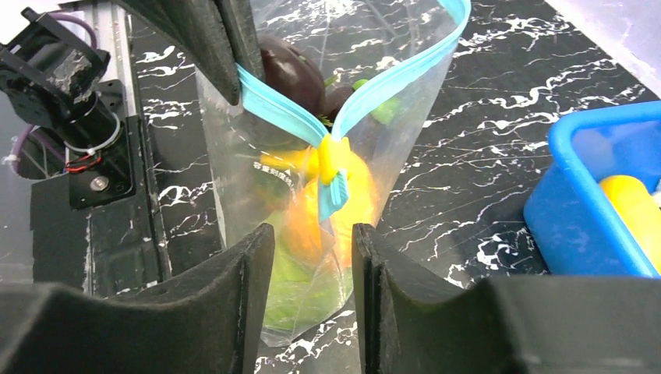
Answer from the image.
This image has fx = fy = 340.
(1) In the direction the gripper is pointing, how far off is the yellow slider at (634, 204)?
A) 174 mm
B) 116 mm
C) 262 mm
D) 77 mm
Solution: B
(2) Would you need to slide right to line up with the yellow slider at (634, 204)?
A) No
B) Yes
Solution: B
